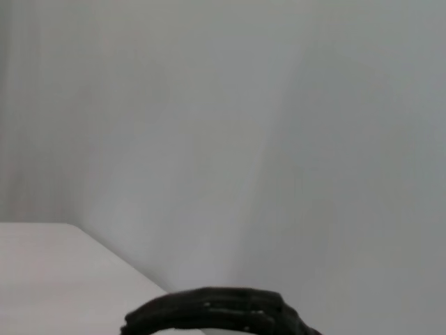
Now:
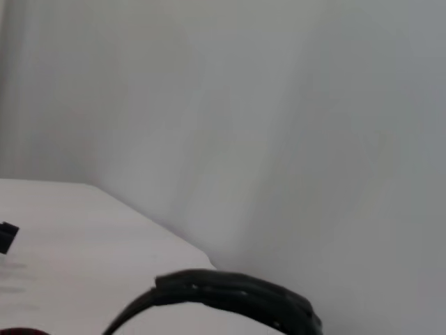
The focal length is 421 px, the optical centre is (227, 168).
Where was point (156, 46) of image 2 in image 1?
[137, 80]
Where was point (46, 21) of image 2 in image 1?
[29, 51]
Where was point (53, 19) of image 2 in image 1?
[36, 49]
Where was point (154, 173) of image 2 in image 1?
[134, 214]
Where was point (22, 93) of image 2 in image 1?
[6, 124]
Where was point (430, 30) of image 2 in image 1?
[418, 74]
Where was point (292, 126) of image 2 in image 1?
[275, 171]
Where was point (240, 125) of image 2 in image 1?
[221, 167]
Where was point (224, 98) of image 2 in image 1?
[205, 138]
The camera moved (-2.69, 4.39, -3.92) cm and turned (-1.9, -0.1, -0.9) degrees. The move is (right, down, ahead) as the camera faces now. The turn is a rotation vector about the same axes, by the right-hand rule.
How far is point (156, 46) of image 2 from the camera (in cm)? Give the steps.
Match in image 1: (137, 80)
Lens distortion: small
With the camera's turn undone = (137, 80) rotated by (1.9, 0.1, 0.9) degrees = (139, 64)
Shift in y = 64 − 46 = 18 px
Pixels from centre = 64 − 168 = -104 px
Depth = (focal length × move down − pixels from centre × move ahead) / shift = (421 × 4.39 − (-104) × (-3.92)) / 18 = (1848.19 − 407.68) / 18 = 1440.51 / 18 = 80.0 cm
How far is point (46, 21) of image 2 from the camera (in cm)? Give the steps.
Match in image 1: (29, 51)
Lens distortion: small
With the camera's turn undone = (29, 51) rotated by (1.9, 0.1, 0.9) degrees = (30, 33)
Shift in x = 30 − 46 = -16 px
Pixels from centre = 30 − 227 = -197 px
Depth = (focal length × move right − pixels from centre × move ahead) / shift = (421 × (-2.69) − (-197) × (-3.92)) / (-16) = (-1132.49 − 772.24) / (-16) = -1904.73 / (-16) = 119.0 cm
